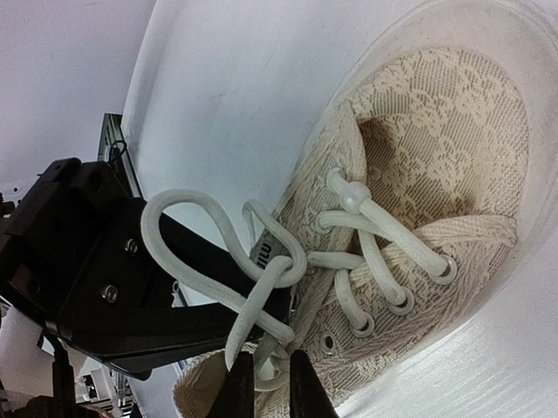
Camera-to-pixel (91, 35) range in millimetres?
~410 mm

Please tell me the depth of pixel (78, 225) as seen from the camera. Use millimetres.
~103 mm

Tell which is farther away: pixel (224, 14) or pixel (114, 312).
pixel (224, 14)

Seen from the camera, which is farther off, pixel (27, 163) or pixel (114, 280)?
pixel (27, 163)

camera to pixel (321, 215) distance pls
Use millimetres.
~100 mm

